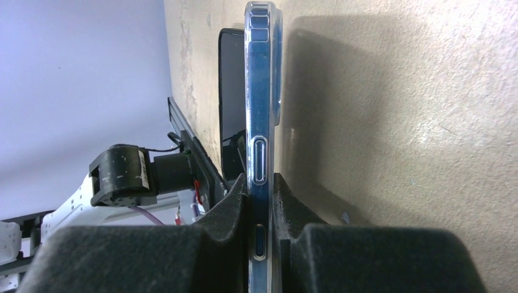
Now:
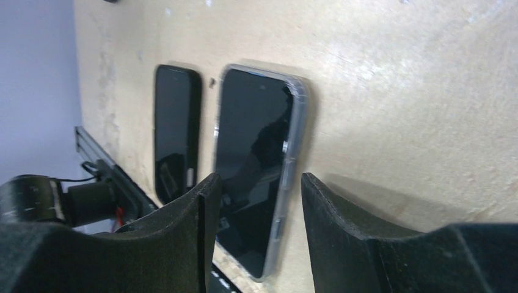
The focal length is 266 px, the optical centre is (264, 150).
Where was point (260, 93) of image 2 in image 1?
moved
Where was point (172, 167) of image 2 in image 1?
[235, 148]
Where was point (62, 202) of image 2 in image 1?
[148, 172]
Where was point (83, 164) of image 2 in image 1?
[170, 134]
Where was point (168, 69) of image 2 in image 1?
[230, 33]
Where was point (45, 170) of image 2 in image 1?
[144, 137]
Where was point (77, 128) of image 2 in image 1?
[169, 98]
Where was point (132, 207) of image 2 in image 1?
[205, 182]
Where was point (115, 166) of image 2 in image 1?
[194, 138]
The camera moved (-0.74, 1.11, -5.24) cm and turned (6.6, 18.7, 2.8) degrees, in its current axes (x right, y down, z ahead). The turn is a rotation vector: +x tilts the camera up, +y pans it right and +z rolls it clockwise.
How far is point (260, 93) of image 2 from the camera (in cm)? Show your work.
Match in image 1: it moved, so can't triangulate
Depth by eye ≈ 16.6 cm
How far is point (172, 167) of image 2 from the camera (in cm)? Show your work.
Match in image 1: (235, 148)
Lens distortion: small
Without the rotation = (235, 148) rotated by (-6.6, -18.7, -2.8) degrees = (141, 184)
Disparity in x = 141 - 172 = -31 px
Pixels from centre = 141 - 264 = -123 px
Depth = (focal length * move right - pixels from centre * move ahead) / disparity = (266 * (-0.74) - (-123) * (-5.24)) / (-31) = (-196.84 - 644.52) / (-31) = -841.36 / (-31) = 27.1 cm
